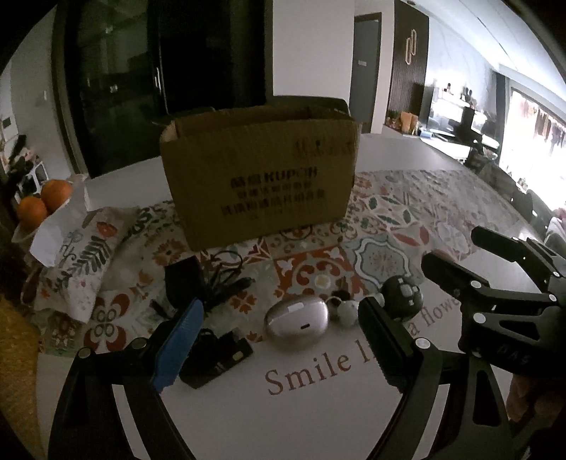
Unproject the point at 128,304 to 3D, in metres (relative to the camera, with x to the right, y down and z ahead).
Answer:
(-0.187, 0.079, 0.212)

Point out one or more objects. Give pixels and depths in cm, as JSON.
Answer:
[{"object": "black block", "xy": [216, 361], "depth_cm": 15.5}, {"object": "silver pebble-shaped case", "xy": [296, 324], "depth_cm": 17.9}, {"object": "cardboard box", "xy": [262, 184], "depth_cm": 23.6}]

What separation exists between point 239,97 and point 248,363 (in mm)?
1628

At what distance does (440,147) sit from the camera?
89.51 inches

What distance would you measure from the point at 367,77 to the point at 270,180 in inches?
134.05

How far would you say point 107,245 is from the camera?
0.781 ft

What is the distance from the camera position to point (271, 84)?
113.2cm

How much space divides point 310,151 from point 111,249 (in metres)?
0.299

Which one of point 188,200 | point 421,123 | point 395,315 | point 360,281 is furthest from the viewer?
point 421,123

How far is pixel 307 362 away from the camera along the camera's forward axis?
0.178 meters

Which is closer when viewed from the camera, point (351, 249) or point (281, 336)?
point (281, 336)

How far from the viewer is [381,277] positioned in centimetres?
24.7

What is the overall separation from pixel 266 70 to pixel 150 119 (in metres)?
0.845

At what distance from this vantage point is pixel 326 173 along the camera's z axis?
9.94 inches

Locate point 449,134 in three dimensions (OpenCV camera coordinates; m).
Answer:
(2.749, -1.729, 2.436)

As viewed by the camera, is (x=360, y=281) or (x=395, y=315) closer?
(x=395, y=315)

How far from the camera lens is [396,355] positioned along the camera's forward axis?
0.066 m

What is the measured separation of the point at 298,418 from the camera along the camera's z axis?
0.140 meters
